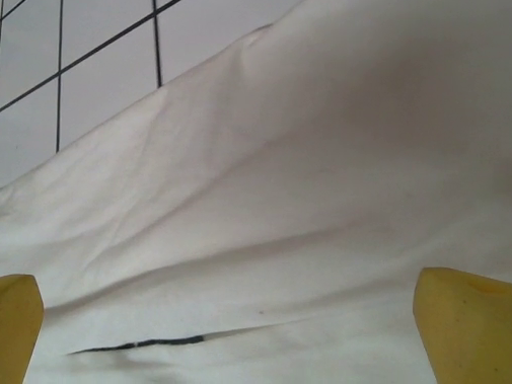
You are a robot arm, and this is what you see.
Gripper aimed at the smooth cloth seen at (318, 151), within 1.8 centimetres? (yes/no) No
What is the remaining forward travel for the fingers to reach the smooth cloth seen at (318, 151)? ~3.1 inches
